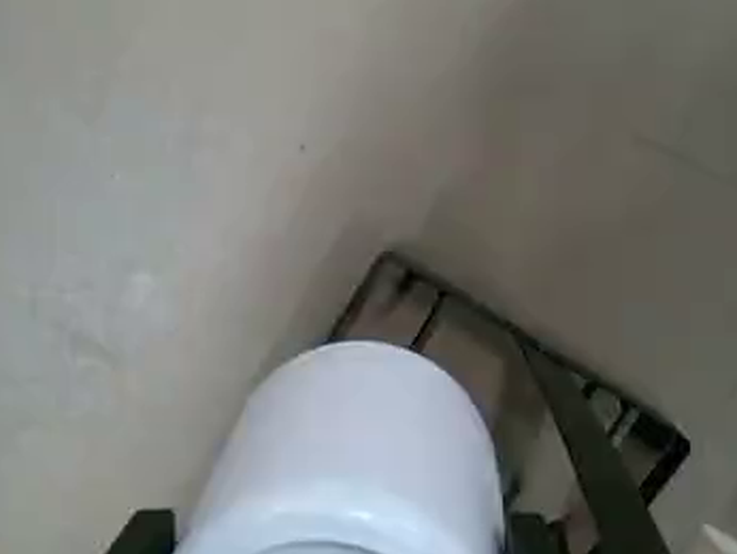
the surface at 392,237 depth value (cm) ... 30.0
the surface at 397,463 vs the surface at 350,231 farther ... surface at 350,231
camera range to the surface at 637,11 (cm) ... 28.3
